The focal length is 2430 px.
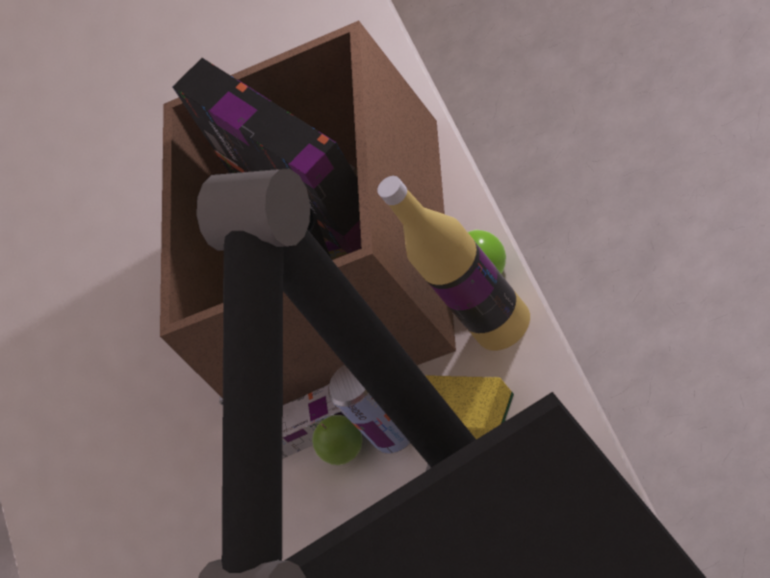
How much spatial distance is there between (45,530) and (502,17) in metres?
1.482

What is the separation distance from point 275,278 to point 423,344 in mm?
636

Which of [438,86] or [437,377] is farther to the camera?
[438,86]

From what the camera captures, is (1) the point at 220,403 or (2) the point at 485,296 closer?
(2) the point at 485,296

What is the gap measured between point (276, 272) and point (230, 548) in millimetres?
279

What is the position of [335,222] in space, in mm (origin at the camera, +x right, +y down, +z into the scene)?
(-62, -84, 3036)

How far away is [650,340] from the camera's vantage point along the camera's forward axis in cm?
372.0

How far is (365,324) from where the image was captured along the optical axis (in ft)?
8.434

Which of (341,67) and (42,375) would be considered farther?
(42,375)

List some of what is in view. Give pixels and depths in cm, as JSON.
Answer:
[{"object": "bottle", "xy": [458, 271], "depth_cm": 290.5}]

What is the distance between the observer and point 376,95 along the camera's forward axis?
3.121m

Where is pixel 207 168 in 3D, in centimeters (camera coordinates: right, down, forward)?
(-24.0, -16.3, 328.6)

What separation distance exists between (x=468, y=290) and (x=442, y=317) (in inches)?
5.12

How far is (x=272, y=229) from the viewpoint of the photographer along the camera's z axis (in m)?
2.414

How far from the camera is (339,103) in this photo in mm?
3258

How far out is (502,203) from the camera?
4038 millimetres

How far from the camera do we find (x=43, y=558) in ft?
10.530

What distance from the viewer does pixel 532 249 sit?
3.946 m
